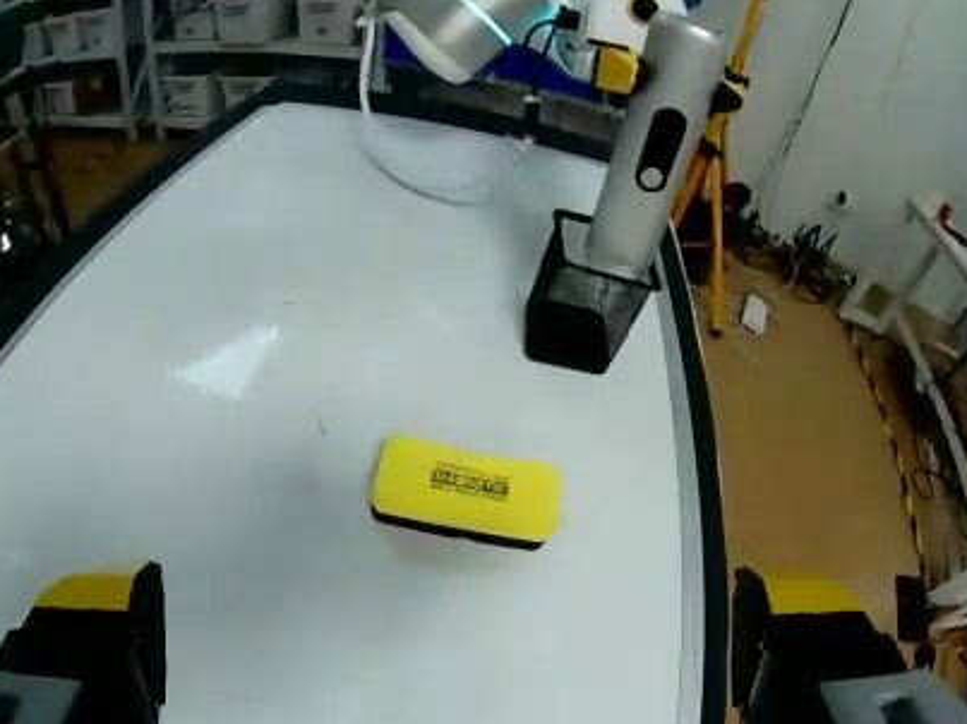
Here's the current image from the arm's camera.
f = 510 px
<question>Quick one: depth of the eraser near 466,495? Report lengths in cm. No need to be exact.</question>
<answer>about 28 cm</answer>
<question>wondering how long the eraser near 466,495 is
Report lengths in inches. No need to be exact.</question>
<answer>about 4 in</answer>
